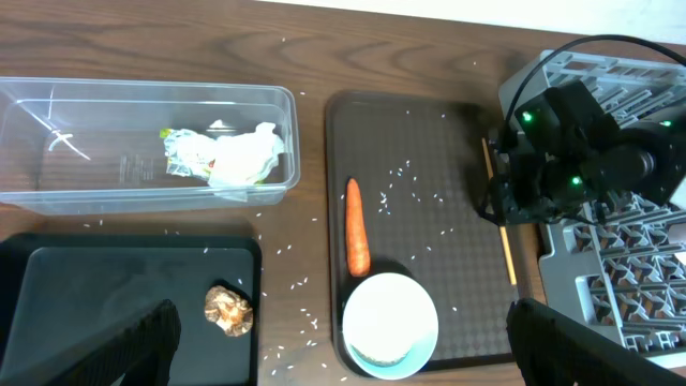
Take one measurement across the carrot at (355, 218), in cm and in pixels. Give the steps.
Real size ≈ 13.4 cm
Opposite edges: (353, 179), (360, 275)
Apparent size = √((360 - 353)² + (275 - 179)²) = 96 px
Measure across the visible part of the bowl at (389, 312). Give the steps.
Real size ≈ 11.8 cm
Opposite edges: (342, 326), (437, 326)
Apparent size = 437 - 342 = 95 px
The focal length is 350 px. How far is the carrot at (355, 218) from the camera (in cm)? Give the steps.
Depth = focal length × real size / apparent size = 350 × 13.4 / 96 = 48.9 cm
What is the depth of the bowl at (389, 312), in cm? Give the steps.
Depth = focal length × real size / apparent size = 350 × 11.8 / 95 = 43.5 cm
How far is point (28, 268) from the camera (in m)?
0.390
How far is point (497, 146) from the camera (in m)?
0.485
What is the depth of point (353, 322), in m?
0.423
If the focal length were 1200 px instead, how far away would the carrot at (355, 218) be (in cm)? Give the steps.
Depth = focal length × real size / apparent size = 1200 × 13.4 / 96 = 167.5 cm
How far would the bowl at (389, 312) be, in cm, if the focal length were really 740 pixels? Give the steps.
Depth = focal length × real size / apparent size = 740 × 11.8 / 95 = 91.9 cm
